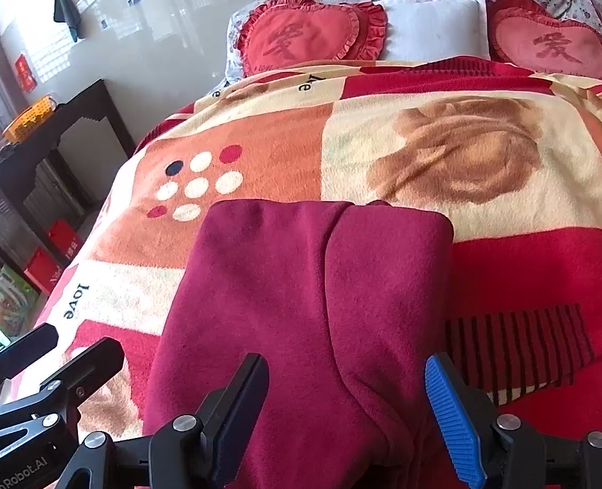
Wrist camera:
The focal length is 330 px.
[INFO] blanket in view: Yes
